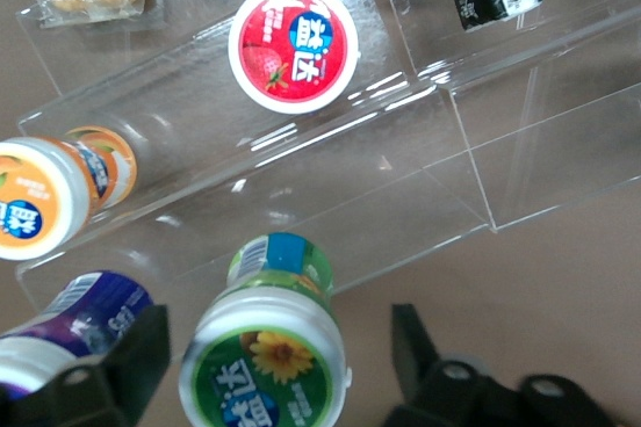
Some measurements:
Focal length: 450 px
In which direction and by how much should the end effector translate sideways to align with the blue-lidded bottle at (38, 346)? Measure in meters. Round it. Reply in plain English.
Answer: In the left-right direction, the blue-lidded bottle at (38, 346) is displaced from the claw by 0.09 m left.
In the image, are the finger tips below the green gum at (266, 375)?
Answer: No.
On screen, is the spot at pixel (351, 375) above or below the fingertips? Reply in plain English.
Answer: The spot at pixel (351, 375) appears below the fingertips in the image.
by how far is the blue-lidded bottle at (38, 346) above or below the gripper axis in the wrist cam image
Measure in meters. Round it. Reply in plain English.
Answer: The up/down move of the end effector in its own frame that lines it up with the blue-lidded bottle at (38, 346) is 0.01 m down.
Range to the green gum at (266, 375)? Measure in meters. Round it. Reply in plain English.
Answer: The range from the camera to the green gum at (266, 375) is 0.14 m.
